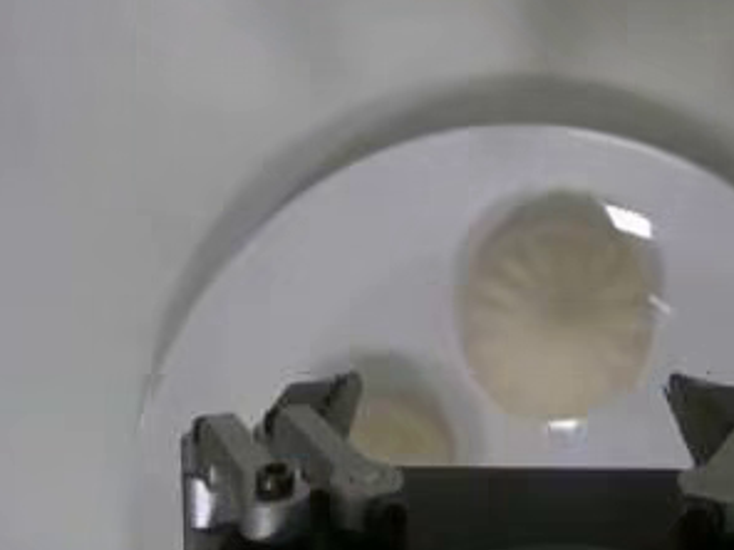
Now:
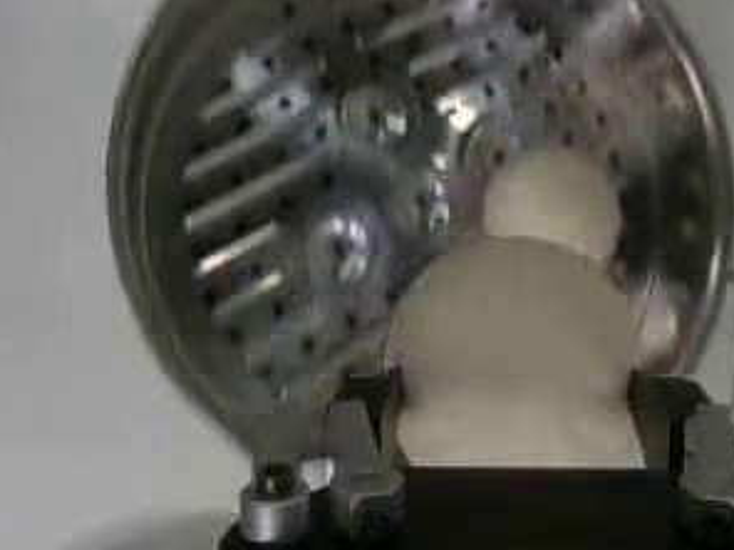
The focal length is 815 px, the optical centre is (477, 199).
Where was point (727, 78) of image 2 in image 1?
out of view
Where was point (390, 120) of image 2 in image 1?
out of view
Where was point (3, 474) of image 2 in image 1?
[210, 40]
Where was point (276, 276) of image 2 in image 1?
out of view
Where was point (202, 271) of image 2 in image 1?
out of view
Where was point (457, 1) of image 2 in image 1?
out of view
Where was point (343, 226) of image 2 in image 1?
out of view
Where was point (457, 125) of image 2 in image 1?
out of view
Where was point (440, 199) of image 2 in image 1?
out of view
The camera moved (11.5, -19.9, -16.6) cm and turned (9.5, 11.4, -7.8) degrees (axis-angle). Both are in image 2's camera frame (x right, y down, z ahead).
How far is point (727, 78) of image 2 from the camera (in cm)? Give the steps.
Match in image 1: out of view, so can't triangulate
Depth by eye ≈ 67.4 cm
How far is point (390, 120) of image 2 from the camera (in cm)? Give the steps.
Match in image 1: out of view, so can't triangulate
Depth by eye ≈ 43.9 cm
